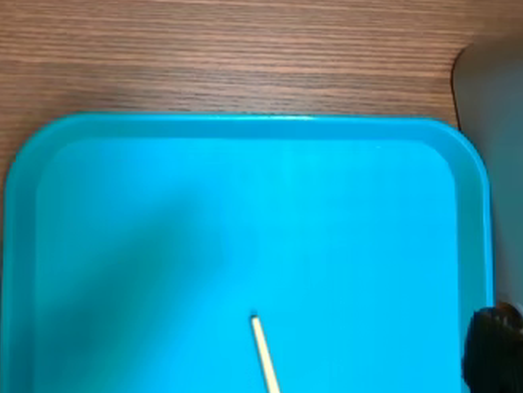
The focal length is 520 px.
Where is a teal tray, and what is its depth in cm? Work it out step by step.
Pixel: (193, 221)
Endpoints: (5, 272), (490, 272)
Span in pixels = 490 - 5 = 485 px
Physical span ~ 29.9 cm
Depth = focal length * physical span / span in pixels = 520 * 29.9 / 485 = 32.1 cm
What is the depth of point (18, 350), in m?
0.290
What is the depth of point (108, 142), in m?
0.315
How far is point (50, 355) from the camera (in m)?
0.300
